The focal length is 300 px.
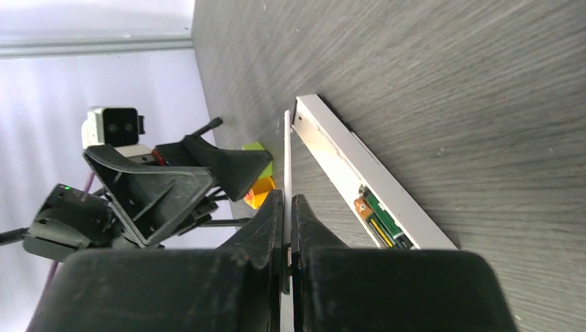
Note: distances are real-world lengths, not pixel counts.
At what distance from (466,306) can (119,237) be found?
35.0 cm

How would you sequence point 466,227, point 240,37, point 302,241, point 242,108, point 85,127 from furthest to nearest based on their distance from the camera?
point 242,108
point 240,37
point 85,127
point 466,227
point 302,241

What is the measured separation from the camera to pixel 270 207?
119 millimetres

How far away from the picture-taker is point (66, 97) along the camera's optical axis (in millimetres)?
695

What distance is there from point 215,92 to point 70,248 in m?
0.39

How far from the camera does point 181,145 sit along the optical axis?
0.35 meters

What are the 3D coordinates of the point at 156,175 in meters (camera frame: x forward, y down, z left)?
(0.245, 0.007, 0.114)

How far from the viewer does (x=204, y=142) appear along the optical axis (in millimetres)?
357

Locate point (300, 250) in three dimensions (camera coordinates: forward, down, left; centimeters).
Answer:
(7.8, 2.2, -0.1)

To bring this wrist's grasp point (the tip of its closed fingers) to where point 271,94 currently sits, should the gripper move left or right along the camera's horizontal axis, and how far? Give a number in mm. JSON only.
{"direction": "left", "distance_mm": 24}

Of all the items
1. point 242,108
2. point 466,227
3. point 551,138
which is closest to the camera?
point 551,138

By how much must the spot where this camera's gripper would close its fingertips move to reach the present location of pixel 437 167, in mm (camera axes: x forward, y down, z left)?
(6, -16, -78)

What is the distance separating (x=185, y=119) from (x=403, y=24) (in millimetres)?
718

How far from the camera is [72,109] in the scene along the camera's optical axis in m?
0.70

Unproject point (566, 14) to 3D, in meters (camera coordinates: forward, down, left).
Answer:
(0.097, -0.050, -0.089)

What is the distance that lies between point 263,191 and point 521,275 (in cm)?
29.8

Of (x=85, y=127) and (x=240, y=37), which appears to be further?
(x=240, y=37)

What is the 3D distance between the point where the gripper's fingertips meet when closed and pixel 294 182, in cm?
18.5

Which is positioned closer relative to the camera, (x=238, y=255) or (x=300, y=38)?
(x=238, y=255)

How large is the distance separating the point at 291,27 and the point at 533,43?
197 mm

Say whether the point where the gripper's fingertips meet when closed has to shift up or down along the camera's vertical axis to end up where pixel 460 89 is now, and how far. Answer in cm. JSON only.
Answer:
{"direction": "up", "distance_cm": 5.2}

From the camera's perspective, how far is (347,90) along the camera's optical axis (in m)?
0.21

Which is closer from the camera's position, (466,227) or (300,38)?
(466,227)

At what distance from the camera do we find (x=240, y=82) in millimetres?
441

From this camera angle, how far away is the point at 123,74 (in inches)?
29.27

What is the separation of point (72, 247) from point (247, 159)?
202 mm

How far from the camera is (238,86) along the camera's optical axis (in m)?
0.46
